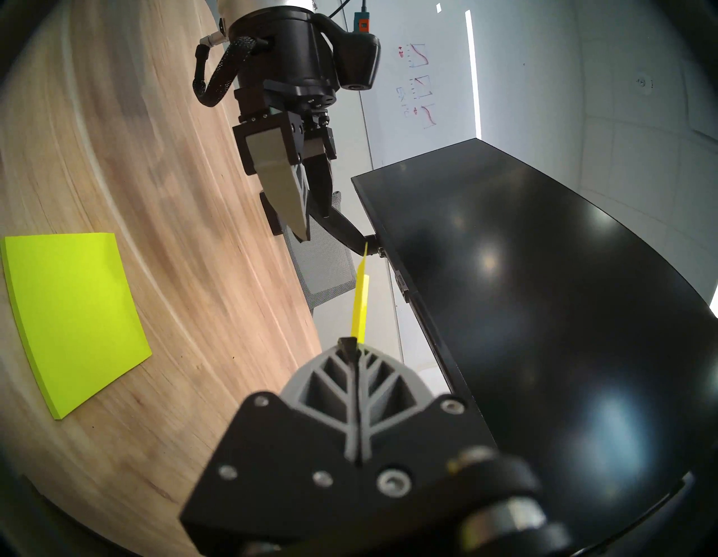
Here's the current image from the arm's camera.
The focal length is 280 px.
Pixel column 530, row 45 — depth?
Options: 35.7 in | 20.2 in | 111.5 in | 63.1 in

63.1 in

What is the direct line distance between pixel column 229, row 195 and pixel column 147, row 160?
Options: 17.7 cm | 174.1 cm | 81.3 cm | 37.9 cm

17.7 cm

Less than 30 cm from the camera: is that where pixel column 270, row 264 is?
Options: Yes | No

No

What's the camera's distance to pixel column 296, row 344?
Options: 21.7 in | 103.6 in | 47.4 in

21.7 in

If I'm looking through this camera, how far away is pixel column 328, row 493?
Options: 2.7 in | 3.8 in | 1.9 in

1.9 in

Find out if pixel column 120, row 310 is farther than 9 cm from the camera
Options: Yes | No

Yes

